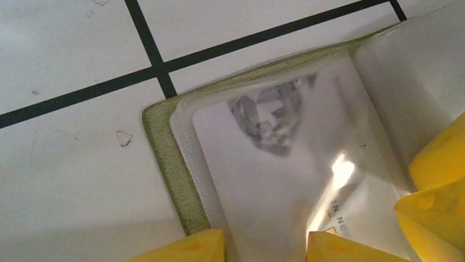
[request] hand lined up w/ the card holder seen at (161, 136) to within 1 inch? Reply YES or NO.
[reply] NO
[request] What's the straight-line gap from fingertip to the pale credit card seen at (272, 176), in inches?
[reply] 0.8 inches
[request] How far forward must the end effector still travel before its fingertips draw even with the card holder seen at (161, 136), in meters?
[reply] 0.020 meters
